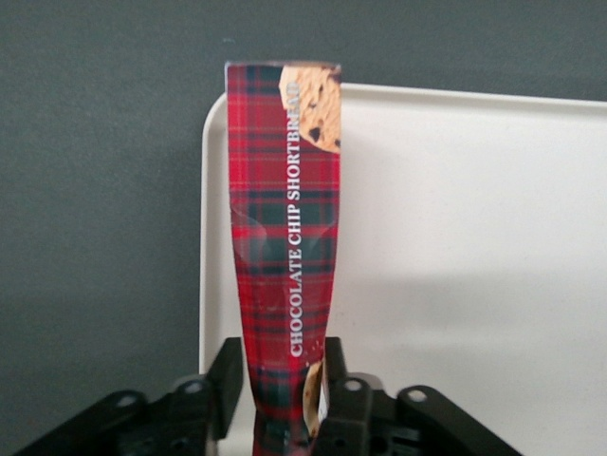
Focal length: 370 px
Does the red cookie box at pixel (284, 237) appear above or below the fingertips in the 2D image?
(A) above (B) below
A
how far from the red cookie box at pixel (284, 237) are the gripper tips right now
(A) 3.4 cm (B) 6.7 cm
B
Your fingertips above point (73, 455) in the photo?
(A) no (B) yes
B
